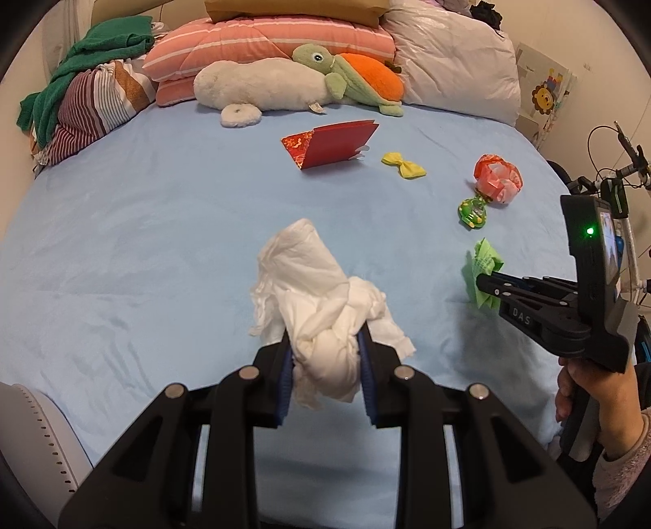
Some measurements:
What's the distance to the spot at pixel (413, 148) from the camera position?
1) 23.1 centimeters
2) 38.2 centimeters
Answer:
2
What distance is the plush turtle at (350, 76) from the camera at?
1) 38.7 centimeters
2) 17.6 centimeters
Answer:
1
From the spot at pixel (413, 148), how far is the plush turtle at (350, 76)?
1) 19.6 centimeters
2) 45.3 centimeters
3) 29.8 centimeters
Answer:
1
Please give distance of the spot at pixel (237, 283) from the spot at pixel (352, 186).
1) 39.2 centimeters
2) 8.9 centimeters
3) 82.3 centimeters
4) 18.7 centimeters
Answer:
4
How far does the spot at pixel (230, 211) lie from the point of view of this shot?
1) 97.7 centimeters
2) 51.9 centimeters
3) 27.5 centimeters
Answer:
3
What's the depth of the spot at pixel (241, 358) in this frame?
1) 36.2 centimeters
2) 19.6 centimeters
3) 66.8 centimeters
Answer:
2
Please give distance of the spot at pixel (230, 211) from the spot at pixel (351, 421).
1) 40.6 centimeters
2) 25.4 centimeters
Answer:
2
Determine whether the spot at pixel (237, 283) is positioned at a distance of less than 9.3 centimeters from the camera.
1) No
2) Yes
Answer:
1
